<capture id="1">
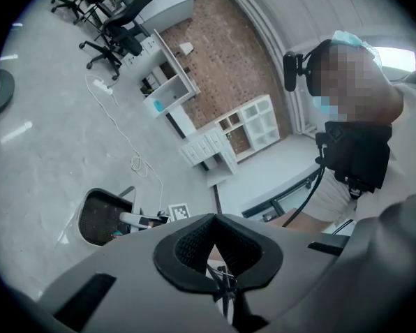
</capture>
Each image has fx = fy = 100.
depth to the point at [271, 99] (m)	1.8
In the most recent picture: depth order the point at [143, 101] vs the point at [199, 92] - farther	point at [199, 92]
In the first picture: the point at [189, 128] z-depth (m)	2.1
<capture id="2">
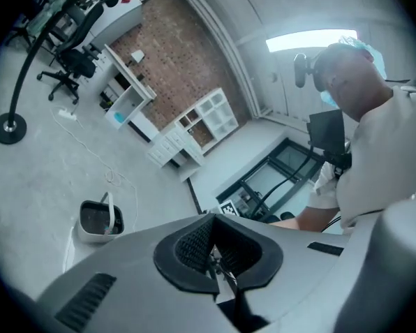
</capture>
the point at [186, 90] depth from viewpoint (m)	1.9
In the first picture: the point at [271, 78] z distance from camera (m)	1.6
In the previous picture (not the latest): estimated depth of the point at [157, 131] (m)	1.3
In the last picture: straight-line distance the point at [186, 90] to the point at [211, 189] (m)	2.1
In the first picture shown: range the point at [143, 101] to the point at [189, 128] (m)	1.0
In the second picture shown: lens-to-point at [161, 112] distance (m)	2.0
